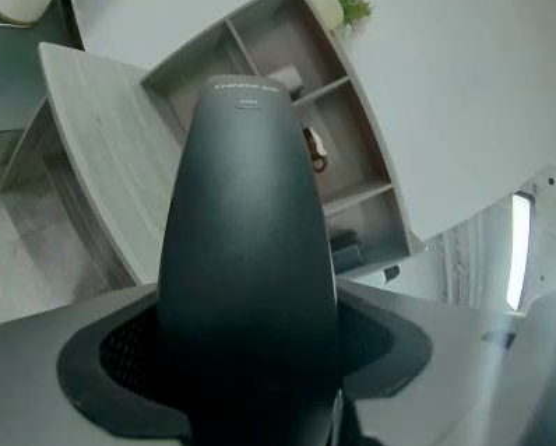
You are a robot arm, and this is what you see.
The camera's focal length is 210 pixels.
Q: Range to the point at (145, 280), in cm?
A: 36.5 centimetres.
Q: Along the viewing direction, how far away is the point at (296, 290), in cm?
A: 8.3 centimetres.
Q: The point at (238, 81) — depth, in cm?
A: 9.8 centimetres.
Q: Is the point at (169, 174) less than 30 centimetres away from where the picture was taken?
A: No.
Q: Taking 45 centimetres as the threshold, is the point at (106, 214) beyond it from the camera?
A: No.
